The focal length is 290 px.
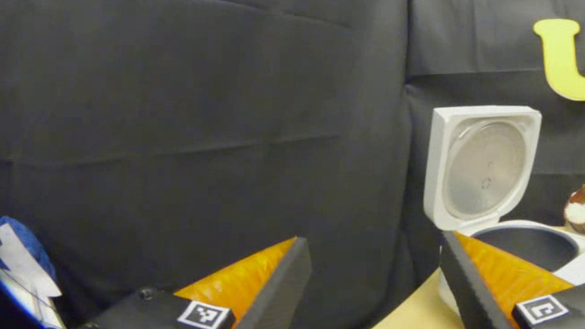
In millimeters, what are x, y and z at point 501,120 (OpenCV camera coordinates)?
(348, -74, 386)

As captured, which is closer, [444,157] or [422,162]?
[444,157]

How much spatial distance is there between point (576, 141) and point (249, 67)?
1.066 metres

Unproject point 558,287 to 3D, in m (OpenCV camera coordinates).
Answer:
(0.093, 0.063, 0.067)

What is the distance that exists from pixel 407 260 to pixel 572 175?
0.833 metres

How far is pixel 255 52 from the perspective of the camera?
0.705 metres

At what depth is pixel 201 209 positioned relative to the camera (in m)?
0.708

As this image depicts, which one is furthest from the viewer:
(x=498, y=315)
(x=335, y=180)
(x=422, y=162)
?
(x=422, y=162)

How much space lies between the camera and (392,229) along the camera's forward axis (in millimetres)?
1164

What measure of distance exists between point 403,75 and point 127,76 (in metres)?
1.009

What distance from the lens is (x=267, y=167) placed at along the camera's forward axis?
31.33 inches

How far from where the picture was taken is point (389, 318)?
0.455 metres

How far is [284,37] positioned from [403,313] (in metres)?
0.821

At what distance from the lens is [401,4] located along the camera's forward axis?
3.241ft

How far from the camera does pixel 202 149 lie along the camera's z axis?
68.5 centimetres

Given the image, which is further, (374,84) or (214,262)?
(374,84)

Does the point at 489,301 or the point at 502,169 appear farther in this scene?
the point at 502,169

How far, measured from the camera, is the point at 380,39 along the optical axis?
0.967 meters

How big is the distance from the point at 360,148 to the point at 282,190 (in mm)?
344

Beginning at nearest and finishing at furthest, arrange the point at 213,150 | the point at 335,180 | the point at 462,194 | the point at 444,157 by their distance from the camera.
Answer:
the point at 444,157 < the point at 462,194 < the point at 213,150 < the point at 335,180

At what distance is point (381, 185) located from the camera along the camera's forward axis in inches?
42.56

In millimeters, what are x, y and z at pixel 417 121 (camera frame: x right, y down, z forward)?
(497, -190, 1059)

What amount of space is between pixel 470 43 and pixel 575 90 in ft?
1.502
